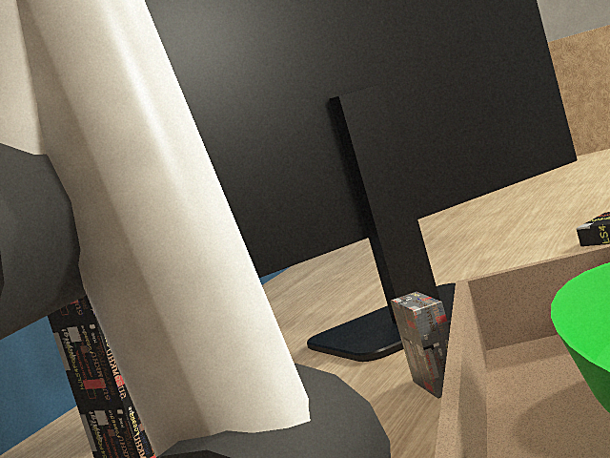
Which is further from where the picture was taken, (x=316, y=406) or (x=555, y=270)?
(x=555, y=270)

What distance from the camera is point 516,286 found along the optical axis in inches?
38.61

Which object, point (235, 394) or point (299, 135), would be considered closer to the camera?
point (235, 394)

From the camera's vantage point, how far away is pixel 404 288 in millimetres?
1161

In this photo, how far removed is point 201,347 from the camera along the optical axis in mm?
484

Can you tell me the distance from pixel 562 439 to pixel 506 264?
0.64 metres

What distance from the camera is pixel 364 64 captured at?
3.839 feet

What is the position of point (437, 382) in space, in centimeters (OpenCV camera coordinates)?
(11.9, 13.7, 90.6)

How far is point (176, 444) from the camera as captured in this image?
0.49m

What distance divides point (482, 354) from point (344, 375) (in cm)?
17.9

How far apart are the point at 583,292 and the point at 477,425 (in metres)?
0.13

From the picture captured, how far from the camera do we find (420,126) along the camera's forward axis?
1.20 meters

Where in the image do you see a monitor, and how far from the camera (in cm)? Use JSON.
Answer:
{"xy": [364, 126], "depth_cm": 114.0}

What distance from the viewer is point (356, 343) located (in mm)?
1138

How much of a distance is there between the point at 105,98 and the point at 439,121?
0.78m

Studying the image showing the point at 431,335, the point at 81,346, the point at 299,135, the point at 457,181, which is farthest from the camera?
the point at 457,181

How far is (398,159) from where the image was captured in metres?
1.16

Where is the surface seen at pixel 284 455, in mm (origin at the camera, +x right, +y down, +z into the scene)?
(-10, 107, 479)
